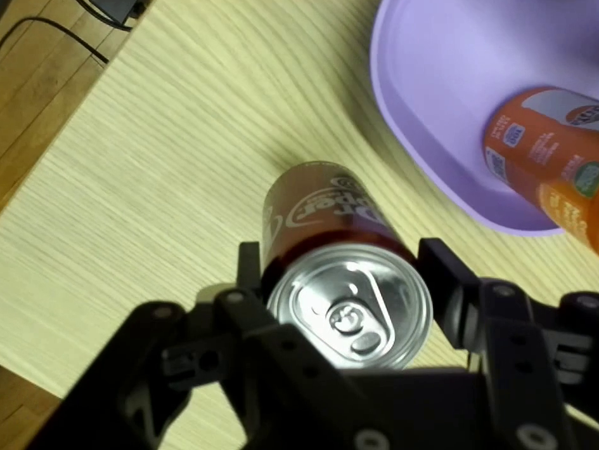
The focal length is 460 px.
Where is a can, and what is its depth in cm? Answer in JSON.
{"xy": [568, 146], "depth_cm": 20.0}
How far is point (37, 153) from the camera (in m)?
1.027
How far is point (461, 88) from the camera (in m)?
0.255
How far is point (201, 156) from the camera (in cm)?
27.2
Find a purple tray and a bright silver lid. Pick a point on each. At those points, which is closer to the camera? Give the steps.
Purple tray: at (467, 47), depth ≈ 24.7 cm
Bright silver lid: at (351, 293), depth ≈ 14.7 cm
Compare the depths: 14.7 < 24.7
Answer: bright silver lid
